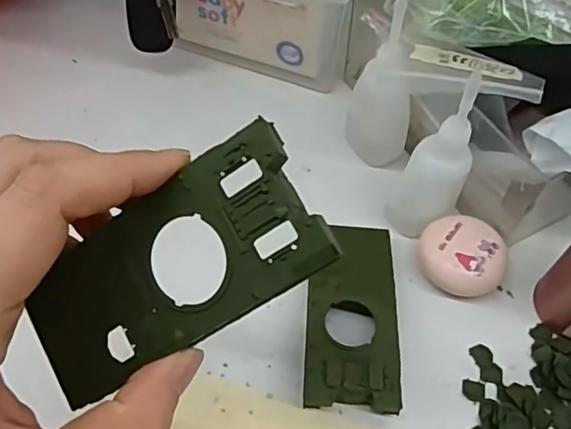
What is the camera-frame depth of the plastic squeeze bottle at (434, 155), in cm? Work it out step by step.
Edges: (480, 73), (395, 230)
Actual size across the line of sight ≈ 9.6 cm
Apparent size = √((480 − 395)² + (230 − 73)²) = 179 px
Focal length ≈ 550 px
Distance from the camera = focal length × actual size ÷ apparent size = 550 × 9.6 ÷ 179 = 29.5 cm
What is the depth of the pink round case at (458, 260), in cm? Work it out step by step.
Edges: (418, 255), (508, 255)
Actual size across the line of sight ≈ 5.1 cm
Apparent size = 508 − 418 = 90 px
Distance from the camera = focal length × actual size ÷ apparent size = 550 × 5.1 ÷ 90 = 31.2 cm
